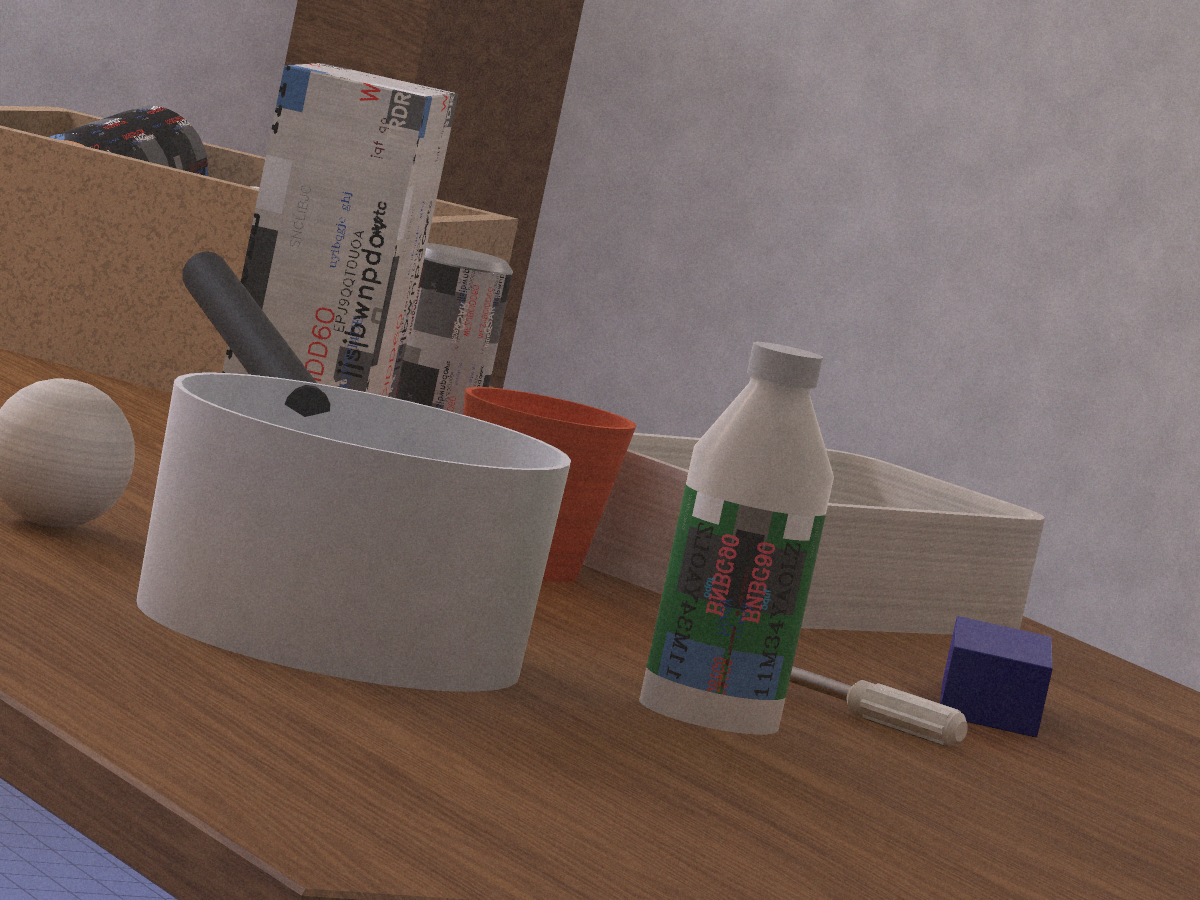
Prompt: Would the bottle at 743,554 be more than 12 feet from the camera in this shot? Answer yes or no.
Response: No.

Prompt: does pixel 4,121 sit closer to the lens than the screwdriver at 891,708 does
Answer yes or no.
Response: No.

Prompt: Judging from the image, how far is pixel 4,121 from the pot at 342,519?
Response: Roughly 3.0 feet.

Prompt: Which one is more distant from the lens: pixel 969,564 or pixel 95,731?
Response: Pixel 969,564.

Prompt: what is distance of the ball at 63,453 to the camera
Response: Roughly 7.1 feet.

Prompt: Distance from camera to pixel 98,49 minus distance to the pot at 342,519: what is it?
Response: Roughly 9.2 feet.

